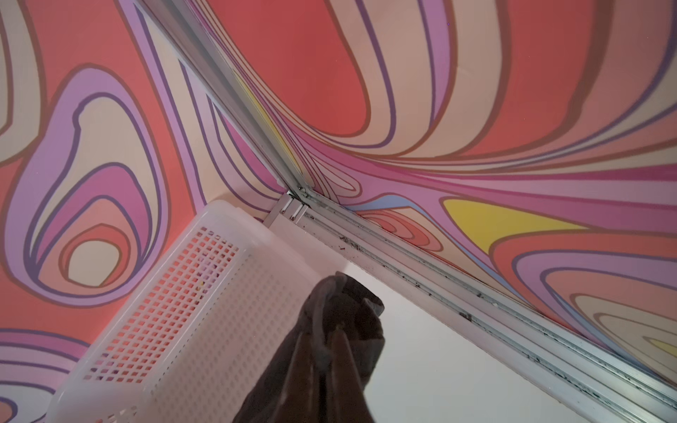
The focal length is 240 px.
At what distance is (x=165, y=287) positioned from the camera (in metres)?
0.373

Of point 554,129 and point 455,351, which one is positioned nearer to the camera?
point 554,129

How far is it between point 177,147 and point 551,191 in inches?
15.68

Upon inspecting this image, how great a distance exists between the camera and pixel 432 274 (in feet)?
1.173

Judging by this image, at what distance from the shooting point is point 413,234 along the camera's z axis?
1.152ft

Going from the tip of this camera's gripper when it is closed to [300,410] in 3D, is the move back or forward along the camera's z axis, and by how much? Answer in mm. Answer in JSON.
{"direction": "back", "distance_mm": 35}

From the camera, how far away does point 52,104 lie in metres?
0.232

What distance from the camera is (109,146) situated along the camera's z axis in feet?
0.902

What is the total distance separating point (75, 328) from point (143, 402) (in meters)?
0.159

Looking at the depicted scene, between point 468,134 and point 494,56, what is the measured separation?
4.7 cm

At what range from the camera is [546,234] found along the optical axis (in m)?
0.177

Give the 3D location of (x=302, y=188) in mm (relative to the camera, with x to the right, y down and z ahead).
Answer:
(-61, -44, 495)

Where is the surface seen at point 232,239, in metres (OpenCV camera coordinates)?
(-0.176, 0.047, 0.418)

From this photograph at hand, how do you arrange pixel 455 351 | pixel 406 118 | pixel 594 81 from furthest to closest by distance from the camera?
1. pixel 455 351
2. pixel 406 118
3. pixel 594 81

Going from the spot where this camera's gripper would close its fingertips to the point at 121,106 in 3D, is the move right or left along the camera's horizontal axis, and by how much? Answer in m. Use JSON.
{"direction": "left", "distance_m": 0.240}

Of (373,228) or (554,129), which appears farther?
(373,228)

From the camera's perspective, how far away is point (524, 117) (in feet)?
0.397

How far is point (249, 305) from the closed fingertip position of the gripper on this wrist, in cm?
34.8

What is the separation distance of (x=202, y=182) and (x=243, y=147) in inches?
3.29

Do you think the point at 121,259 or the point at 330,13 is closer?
the point at 330,13

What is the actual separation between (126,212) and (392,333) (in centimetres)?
38.2

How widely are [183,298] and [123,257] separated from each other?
110 mm

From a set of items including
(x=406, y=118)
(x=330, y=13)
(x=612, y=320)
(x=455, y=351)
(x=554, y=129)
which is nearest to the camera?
(x=554, y=129)

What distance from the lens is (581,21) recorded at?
85 millimetres

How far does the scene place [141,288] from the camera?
13.87 inches

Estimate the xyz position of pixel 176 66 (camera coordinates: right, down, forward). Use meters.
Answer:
(-0.191, -0.166, 0.291)

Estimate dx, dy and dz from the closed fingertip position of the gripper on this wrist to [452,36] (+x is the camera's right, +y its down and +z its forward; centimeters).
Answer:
(5.7, -12.9, 1.8)
